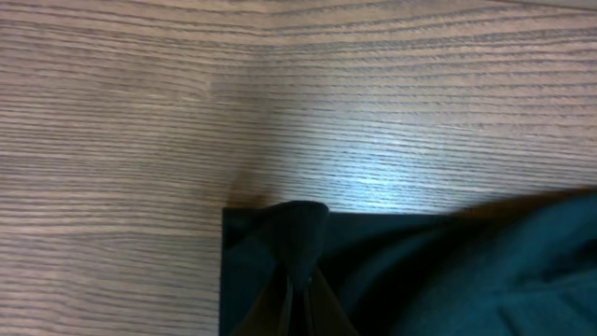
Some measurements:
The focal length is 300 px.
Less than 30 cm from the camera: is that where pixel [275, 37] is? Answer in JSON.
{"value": true}
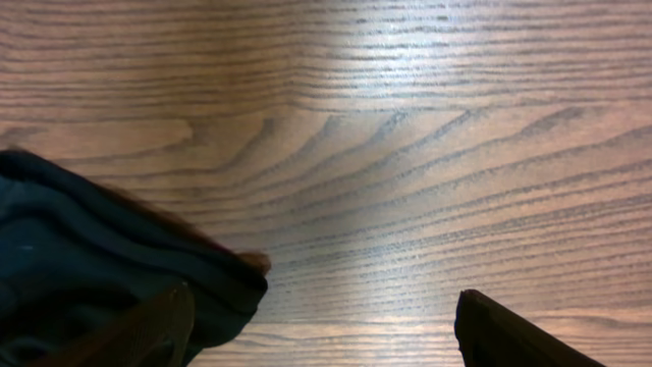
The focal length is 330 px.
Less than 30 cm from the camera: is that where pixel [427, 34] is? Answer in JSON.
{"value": true}
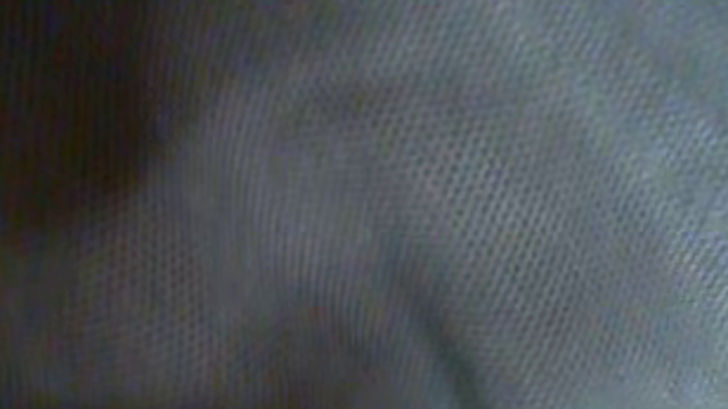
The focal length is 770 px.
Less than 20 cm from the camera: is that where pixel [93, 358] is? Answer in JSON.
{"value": true}
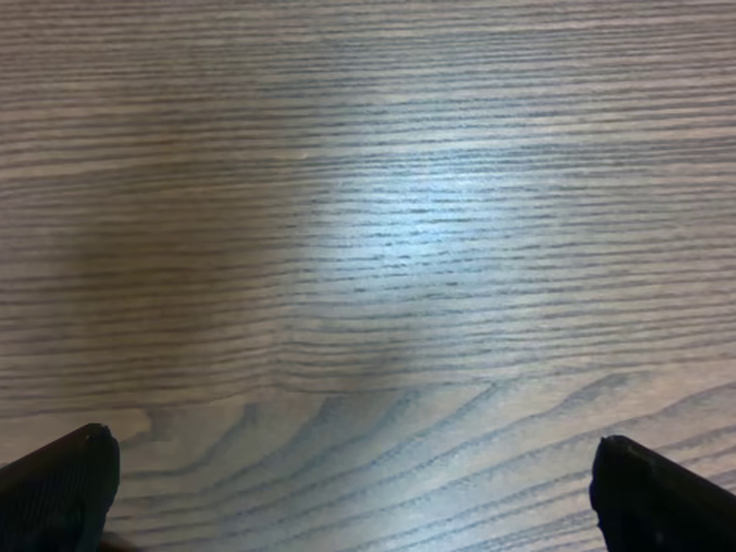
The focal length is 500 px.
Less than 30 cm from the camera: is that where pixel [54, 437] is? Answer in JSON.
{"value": true}
